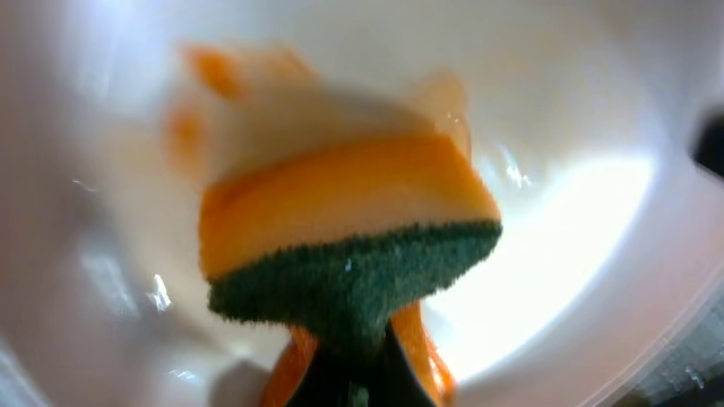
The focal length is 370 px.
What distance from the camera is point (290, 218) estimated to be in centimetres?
8.3

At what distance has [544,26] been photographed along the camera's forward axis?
8.9 cm

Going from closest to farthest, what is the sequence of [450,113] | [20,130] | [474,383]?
1. [20,130]
2. [450,113]
3. [474,383]

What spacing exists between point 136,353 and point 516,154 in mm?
112

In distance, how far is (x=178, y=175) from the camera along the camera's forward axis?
81 millimetres

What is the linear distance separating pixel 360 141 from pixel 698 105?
112 millimetres

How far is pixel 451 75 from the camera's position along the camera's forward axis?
3.47 inches

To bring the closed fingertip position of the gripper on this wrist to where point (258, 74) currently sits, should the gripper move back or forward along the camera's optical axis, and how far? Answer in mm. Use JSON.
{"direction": "back", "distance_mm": 19}

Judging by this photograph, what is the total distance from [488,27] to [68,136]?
92 millimetres

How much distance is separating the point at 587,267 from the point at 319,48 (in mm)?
119

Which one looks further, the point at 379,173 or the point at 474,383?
the point at 474,383

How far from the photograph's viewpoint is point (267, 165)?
0.086m

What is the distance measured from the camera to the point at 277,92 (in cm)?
7.9

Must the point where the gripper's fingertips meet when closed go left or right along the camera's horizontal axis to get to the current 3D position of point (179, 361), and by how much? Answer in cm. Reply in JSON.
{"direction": "left", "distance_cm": 4.6}

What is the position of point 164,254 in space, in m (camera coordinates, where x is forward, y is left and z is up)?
(0.087, 0.047, -0.012)

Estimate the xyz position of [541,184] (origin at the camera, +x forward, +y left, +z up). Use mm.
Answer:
(109, -53, 6)

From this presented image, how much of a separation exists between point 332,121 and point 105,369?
79mm

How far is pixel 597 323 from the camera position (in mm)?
147

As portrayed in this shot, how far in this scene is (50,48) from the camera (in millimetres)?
64

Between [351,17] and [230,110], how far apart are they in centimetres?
3.2

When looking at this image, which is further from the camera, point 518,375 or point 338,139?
point 518,375

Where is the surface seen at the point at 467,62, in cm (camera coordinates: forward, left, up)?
(8.8, -2.5, 3.4)

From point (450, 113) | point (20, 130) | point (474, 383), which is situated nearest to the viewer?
point (20, 130)

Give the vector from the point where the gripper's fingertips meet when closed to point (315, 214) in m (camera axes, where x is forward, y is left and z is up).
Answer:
(-0.012, 0.010, 0.032)

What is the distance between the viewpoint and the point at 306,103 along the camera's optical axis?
0.267 ft

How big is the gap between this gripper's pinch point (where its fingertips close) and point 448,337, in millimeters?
44
